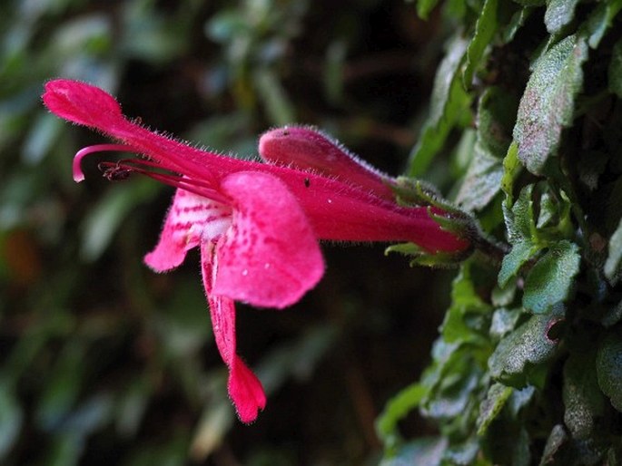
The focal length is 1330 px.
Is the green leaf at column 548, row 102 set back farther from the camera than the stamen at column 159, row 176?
No

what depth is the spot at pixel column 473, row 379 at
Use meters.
0.199 m

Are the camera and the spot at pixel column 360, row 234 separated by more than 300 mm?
No

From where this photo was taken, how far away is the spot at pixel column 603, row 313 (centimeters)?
16.2 cm

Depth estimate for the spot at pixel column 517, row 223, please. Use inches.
6.5 in

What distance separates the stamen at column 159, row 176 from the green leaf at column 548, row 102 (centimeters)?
5.4 cm

